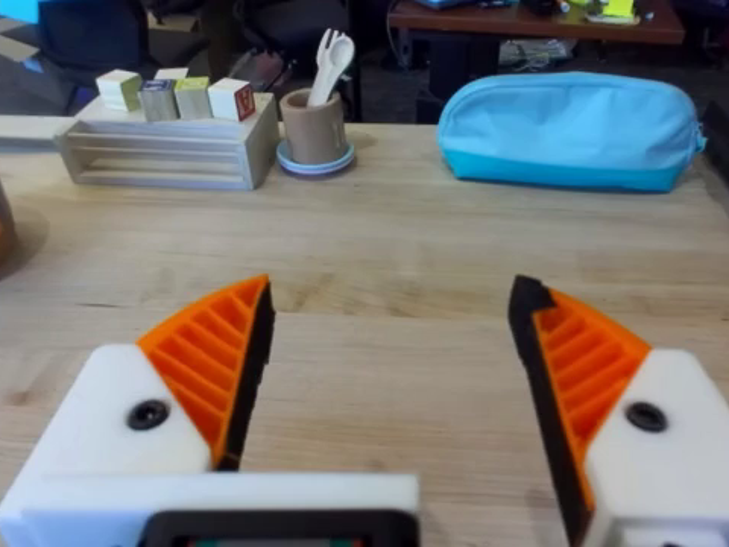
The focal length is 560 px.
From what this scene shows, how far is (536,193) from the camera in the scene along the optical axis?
1.705ft

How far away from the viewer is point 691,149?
1.636 ft

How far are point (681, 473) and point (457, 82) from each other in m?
1.484

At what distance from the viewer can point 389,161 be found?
57.3 centimetres

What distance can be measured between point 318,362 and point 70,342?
17.4 centimetres

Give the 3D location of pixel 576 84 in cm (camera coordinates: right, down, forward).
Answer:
(18.9, -16.9, 48.6)

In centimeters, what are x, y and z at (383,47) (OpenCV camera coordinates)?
(11.5, -136.1, 332.3)

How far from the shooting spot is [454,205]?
50.8 cm

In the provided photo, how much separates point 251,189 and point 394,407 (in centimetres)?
28.3

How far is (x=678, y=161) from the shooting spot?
0.497 m

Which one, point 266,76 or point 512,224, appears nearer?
point 512,224

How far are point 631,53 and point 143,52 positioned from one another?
8.122 feet

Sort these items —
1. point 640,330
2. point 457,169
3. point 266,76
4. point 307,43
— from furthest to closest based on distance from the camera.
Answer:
point 266,76, point 307,43, point 457,169, point 640,330

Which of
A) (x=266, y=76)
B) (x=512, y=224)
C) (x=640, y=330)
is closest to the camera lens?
(x=640, y=330)

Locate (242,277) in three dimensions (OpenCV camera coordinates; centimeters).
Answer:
(-9.5, 0.3, 43.8)

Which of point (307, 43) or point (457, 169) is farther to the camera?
point (307, 43)

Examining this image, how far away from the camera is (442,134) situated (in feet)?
1.786

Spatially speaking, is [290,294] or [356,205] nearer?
[290,294]

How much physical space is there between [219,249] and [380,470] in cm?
24.1

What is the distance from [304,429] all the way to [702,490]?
26.6 centimetres

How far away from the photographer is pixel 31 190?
54.8 cm

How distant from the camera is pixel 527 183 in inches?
20.87

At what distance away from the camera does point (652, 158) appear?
49.1cm
